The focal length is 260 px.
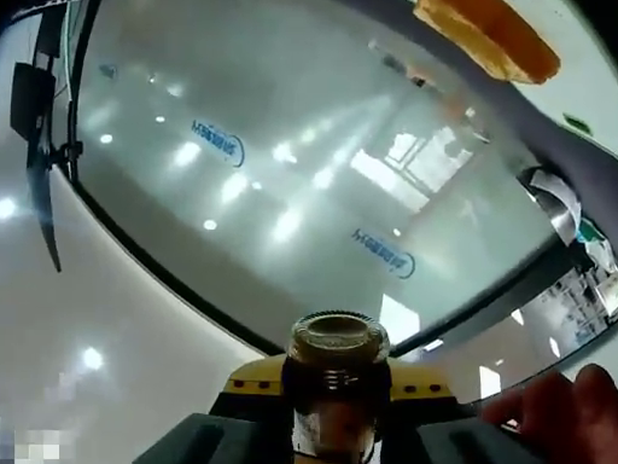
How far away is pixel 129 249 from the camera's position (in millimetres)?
1326

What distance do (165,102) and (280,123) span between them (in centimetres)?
48.6

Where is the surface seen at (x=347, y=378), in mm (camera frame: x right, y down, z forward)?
(12, 51, 77)

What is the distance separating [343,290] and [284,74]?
0.74 metres

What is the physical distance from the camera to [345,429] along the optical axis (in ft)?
0.27

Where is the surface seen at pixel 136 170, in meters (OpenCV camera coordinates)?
(-0.814, -0.283, 0.975)

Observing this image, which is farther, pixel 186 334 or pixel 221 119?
pixel 186 334

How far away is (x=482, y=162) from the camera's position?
525mm

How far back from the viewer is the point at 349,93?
0.56m

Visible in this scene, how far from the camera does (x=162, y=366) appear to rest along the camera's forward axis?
1.09 meters

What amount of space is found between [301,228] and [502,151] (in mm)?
643

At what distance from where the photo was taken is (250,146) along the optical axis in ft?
2.39

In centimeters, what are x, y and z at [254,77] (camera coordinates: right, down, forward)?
(-16.5, -42.8, 61.2)

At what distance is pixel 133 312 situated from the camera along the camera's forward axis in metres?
1.15

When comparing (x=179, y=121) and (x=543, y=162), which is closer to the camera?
(x=543, y=162)

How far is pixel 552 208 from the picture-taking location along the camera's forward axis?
0.988ft

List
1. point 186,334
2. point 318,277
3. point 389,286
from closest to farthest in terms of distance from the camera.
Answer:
point 389,286 < point 318,277 < point 186,334

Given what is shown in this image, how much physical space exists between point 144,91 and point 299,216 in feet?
2.67

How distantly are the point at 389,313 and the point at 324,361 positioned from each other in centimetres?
91.3

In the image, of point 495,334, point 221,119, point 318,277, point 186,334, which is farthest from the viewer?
point 186,334

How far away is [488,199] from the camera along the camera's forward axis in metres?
0.56

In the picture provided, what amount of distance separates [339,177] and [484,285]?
1.974 ft

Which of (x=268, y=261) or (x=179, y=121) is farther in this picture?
(x=268, y=261)
